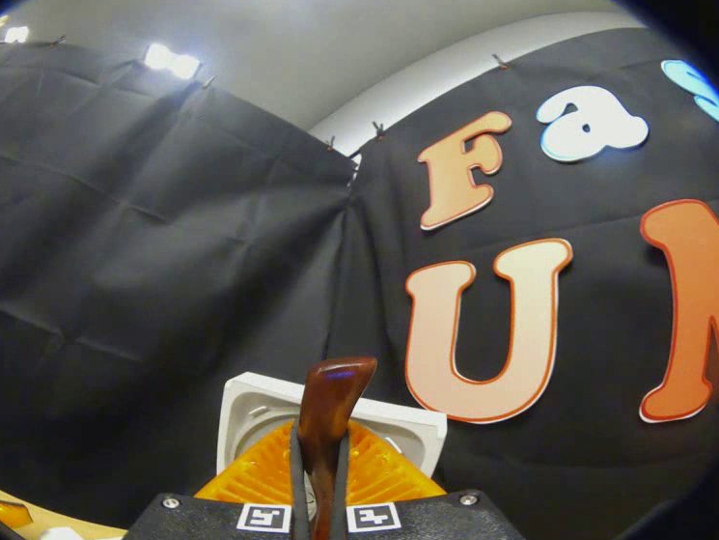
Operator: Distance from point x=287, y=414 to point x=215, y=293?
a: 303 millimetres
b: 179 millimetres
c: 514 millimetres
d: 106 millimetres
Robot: c
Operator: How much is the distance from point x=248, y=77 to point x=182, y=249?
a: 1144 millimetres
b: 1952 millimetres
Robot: b
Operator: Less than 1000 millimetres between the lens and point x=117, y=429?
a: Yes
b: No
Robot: a
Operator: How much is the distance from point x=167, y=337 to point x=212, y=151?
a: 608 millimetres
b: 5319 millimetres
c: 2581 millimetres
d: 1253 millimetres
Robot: a
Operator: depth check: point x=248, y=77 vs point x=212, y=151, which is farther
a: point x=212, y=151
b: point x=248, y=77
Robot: b
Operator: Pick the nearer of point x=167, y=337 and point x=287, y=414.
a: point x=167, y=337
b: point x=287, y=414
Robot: b
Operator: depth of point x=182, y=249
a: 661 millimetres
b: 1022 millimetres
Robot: a
